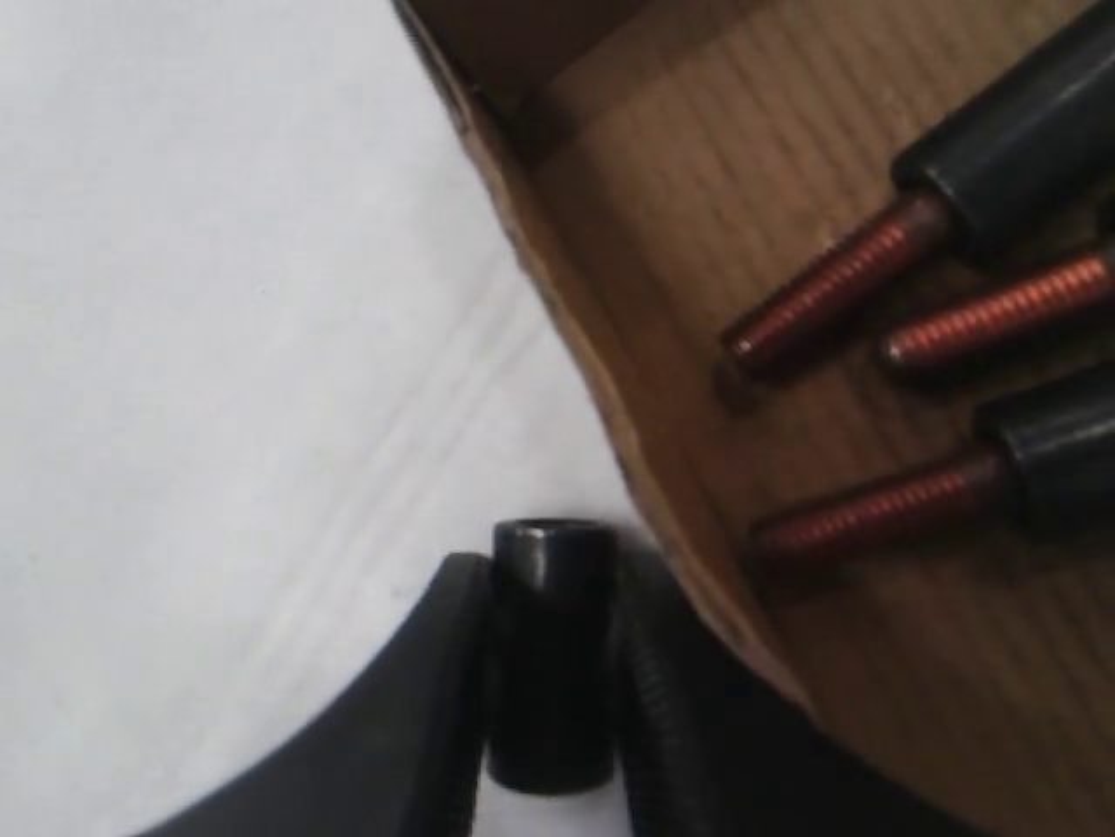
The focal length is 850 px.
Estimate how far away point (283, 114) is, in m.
0.14
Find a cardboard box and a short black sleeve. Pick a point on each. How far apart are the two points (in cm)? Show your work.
Cardboard box: pixel (697, 210), depth ≈ 12.5 cm
Short black sleeve: pixel (551, 654), depth ≈ 10.6 cm
Gap in the image plane ≈ 6.3 cm
Depth gap = 12.5 − 10.6 = 1.9 cm
Straight-line distance = √(gap in the image plane² + depth gap²) = √(6.3² + 1.9²) = 6.6 cm
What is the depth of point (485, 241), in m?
0.13
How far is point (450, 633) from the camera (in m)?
0.09
